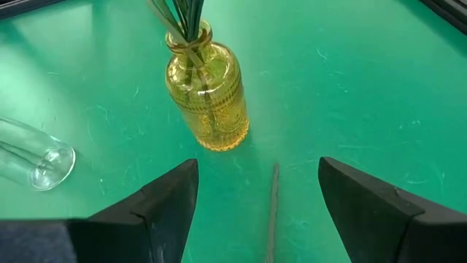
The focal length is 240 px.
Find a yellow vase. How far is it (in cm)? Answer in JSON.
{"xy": [203, 75], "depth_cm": 17.4}
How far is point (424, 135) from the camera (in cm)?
22.8
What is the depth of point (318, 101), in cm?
26.6
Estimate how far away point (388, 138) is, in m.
0.232
